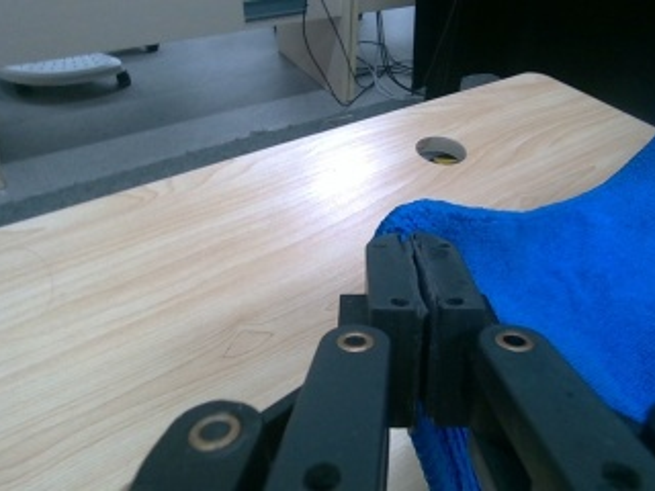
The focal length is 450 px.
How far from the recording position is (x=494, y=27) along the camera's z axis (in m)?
1.356

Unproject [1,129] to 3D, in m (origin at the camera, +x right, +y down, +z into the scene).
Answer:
(-1.045, -0.372, 1.502)

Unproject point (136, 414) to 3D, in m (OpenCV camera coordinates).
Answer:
(-0.100, 0.089, 0.240)

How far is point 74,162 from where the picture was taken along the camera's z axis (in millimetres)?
1382

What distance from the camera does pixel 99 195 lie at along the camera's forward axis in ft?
4.190

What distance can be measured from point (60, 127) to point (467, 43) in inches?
52.92

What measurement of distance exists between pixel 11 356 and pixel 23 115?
162.7 centimetres

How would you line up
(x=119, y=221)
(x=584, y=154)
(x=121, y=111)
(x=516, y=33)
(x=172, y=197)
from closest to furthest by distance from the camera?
(x=119, y=221) < (x=172, y=197) < (x=584, y=154) < (x=516, y=33) < (x=121, y=111)

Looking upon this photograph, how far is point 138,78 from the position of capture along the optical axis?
1780 millimetres

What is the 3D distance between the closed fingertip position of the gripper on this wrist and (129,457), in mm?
187

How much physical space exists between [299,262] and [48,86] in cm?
180.7

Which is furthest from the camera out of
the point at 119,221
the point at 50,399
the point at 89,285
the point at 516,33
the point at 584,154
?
the point at 516,33

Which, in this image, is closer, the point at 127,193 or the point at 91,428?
the point at 91,428

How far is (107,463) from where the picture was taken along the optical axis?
0.729 feet

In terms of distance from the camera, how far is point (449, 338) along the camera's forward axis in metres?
0.078

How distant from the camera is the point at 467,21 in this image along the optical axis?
130.5 centimetres

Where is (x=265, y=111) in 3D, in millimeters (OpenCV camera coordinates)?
(-223, -487, 1634)

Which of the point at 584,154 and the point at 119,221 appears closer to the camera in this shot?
the point at 119,221

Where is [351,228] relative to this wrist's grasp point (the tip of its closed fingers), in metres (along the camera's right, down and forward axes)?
(0.001, -0.021, 0.232)

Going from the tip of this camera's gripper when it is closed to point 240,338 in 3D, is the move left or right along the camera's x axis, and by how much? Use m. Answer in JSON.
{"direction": "left", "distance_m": 0.070}

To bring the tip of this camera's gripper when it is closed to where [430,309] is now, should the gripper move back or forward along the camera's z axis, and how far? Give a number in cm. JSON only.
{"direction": "back", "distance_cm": 3.1}

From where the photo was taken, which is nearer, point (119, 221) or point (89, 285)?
point (89, 285)

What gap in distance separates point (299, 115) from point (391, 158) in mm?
1279

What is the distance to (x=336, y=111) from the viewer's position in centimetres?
165.6

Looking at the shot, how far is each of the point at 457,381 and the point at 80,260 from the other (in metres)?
0.306

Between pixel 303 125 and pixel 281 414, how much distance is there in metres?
1.564

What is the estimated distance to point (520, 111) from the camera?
488 millimetres
